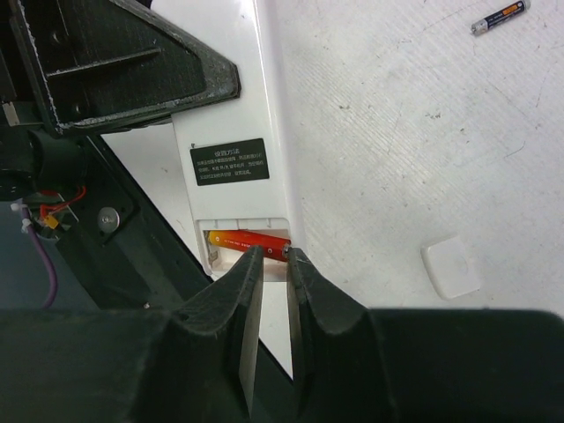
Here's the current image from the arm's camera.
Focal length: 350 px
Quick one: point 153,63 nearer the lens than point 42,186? yes
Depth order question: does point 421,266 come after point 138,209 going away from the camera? no
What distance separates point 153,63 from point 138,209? 27.8 cm
